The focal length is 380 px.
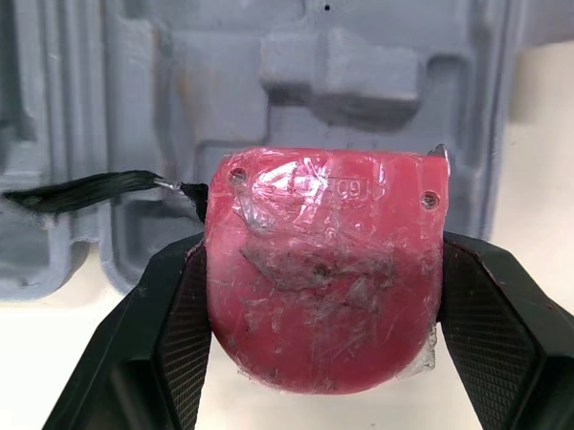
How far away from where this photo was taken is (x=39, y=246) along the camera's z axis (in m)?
0.115

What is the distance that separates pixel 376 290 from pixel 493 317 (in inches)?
0.90

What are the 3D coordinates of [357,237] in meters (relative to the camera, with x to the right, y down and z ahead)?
(0.015, 0.005, 0.082)

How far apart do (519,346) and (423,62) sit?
0.088 meters

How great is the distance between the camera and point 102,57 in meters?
0.107

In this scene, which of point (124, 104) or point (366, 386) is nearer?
point (366, 386)

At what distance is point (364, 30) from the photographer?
0.114m

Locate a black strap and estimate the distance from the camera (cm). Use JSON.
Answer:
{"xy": [77, 188], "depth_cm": 10.4}

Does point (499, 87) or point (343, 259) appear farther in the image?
point (499, 87)

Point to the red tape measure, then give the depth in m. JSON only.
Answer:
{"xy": [324, 278], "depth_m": 0.081}

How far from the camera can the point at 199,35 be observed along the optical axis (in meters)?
0.114

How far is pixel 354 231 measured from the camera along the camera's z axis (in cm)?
8.2

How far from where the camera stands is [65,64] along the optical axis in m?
0.104

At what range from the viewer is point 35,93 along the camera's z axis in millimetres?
106

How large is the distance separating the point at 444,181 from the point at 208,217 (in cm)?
5.4

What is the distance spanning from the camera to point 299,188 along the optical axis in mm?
83

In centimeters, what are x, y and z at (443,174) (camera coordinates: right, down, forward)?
(3.6, -0.9, 8.5)

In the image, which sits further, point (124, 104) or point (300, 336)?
point (124, 104)

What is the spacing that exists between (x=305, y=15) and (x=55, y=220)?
97 mm
